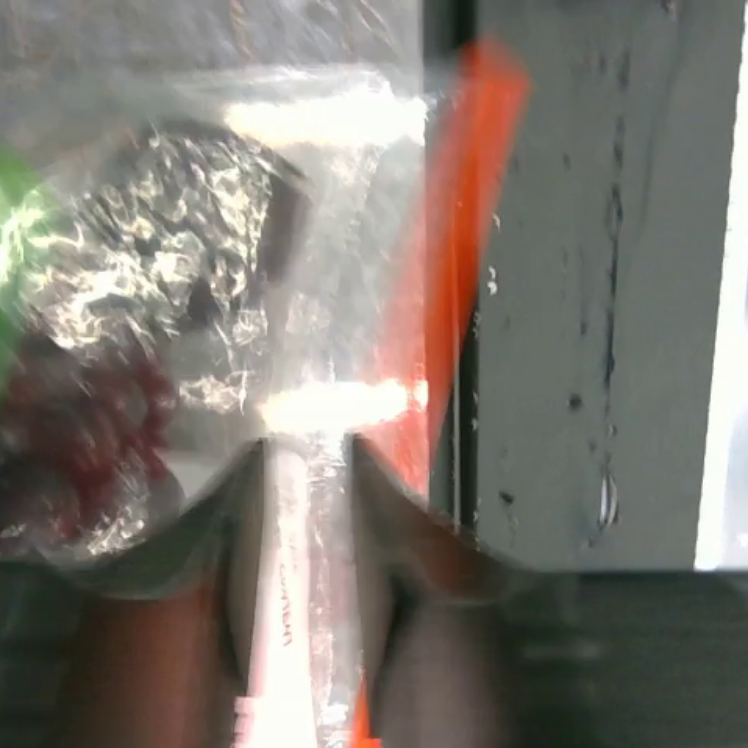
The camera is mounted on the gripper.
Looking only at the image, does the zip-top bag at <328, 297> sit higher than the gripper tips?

Yes.

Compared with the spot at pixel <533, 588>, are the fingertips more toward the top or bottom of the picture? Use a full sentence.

The fingertips are nearer the top of the picture than the spot at pixel <533, 588>.

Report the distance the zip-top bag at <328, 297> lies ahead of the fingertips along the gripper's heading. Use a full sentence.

To be level with the zip-top bag at <328, 297>, the gripper must still advance 3.6 inches.

